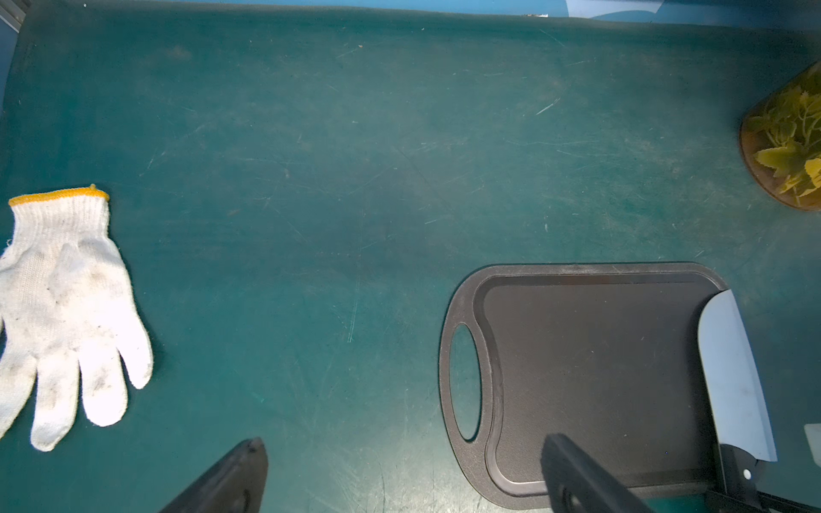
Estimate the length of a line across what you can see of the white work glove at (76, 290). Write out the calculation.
Physical span ≈ 18.3 cm
Edge pixels: (76, 188), (76, 411)
Apparent span = 411 - 188 = 223 px
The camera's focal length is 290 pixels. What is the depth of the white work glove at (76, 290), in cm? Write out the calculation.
Distance from the camera = focal length · physical span / apparent span = 290 · 18.3 / 223 = 23.8 cm
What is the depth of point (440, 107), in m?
0.320
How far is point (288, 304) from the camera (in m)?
0.266
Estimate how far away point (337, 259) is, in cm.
27.8
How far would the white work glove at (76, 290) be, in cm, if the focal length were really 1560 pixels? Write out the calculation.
Distance from the camera = focal length · physical span / apparent span = 1560 · 18.3 / 223 = 128.0 cm
